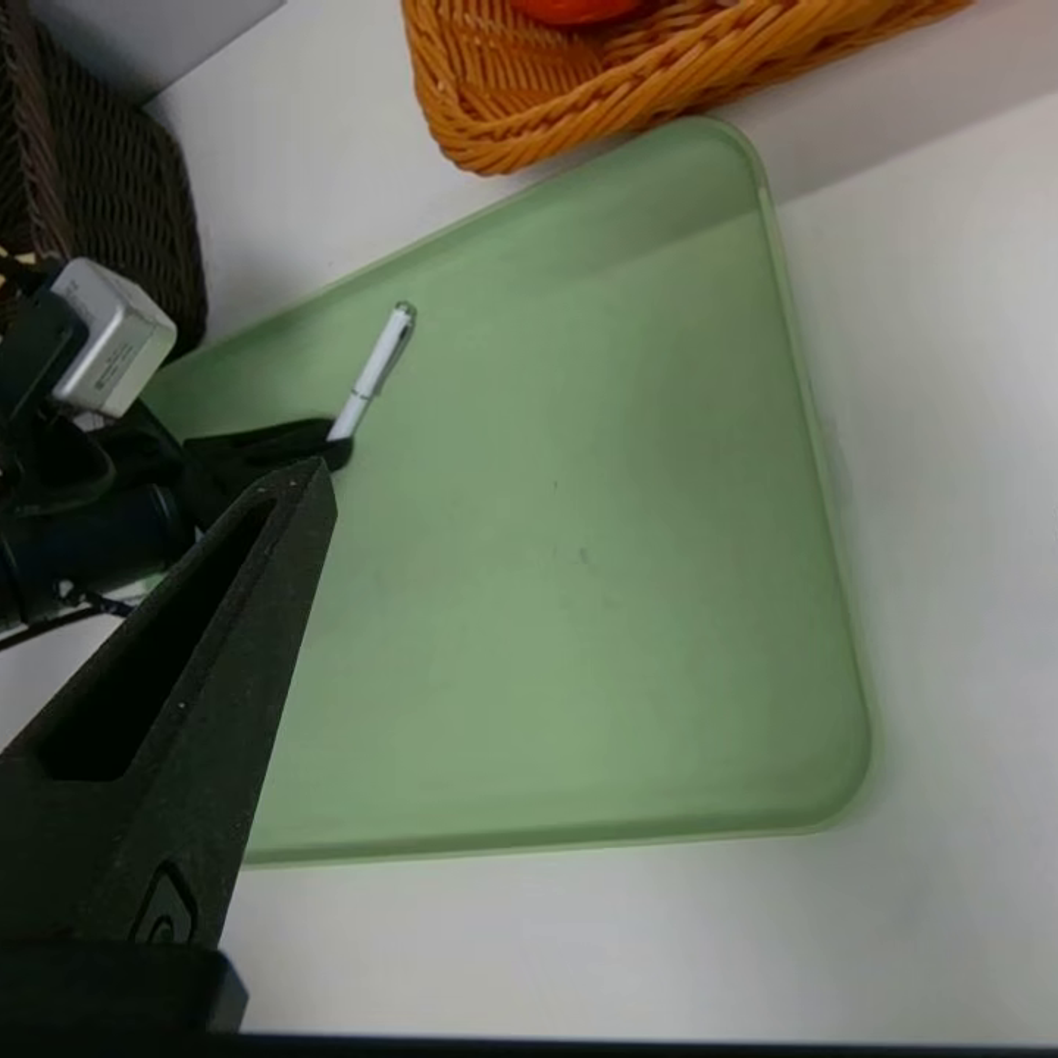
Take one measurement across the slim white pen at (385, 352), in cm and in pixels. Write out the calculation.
True size ≈ 7.3 cm
Edge pixels: (340, 439), (410, 305)
Size in the image = √((410 − 340)² + (439 − 305)²) = 151 px
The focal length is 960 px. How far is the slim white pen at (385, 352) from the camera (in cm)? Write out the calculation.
Depth = focal length × true size ÷ size in the image = 960 × 7.3 ÷ 151 = 46.4 cm
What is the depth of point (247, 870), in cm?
48.7
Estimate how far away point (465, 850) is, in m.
0.417
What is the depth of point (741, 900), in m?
0.355
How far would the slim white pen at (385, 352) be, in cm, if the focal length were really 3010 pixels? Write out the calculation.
Depth = focal length × true size ÷ size in the image = 3010 × 7.3 ÷ 151 = 145.5 cm
